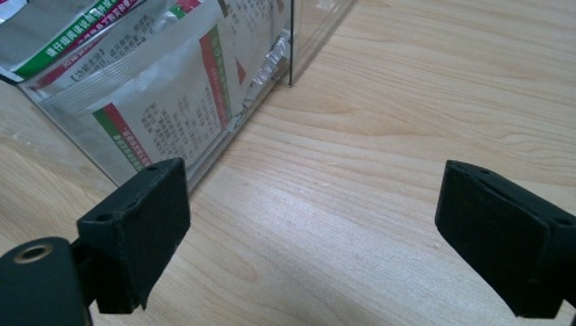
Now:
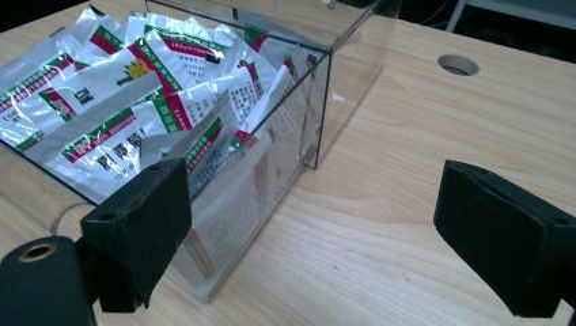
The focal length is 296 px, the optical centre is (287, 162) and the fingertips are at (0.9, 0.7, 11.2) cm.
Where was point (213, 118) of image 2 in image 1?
out of view
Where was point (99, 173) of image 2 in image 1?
out of view
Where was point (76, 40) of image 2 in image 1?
out of view
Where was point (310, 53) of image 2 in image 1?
out of view
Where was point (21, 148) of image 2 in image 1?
out of view
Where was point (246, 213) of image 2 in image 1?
[199, 112]
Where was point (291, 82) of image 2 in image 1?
out of view
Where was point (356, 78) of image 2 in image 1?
out of view
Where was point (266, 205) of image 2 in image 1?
[230, 116]
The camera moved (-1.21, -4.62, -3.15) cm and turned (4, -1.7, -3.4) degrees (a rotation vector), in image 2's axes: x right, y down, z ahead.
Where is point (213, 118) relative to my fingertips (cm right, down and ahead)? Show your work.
In image 1: out of view, so can't triangulate
Estimated depth ≈ 14.1 cm
Right of the camera = (x - centre x) × depth / focal length = (213 - 287) × 14.1 / 296 = -3.5 cm
Down from the camera = (y - centre y) × depth / focal length = (118 - 162) × 14.1 / 296 = -2.1 cm
Offset = (right, down, depth) - fingertips = (-3.5, -2.1, 14.1) - (0.9, 0.7, 11.2) = (-4.4, -2.8, 2.9) cm
Between the fingers? no
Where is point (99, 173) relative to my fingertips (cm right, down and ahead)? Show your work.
In image 1: out of view, so can't triangulate
Estimated depth ≈ 14.6 cm
Right of the camera = (x - centre x) × depth / focal length = (99 - 287) × 14.6 / 296 = -9.3 cm
Down from the camera = (y - centre y) × depth / focal length = (173 - 162) × 14.6 / 296 = 0.5 cm
Offset = (right, down, depth) - fingertips = (-9.3, 0.5, 14.6) - (0.9, 0.7, 11.2) = (-10.2, -0.2, 3.4) cm
Between the fingers? no
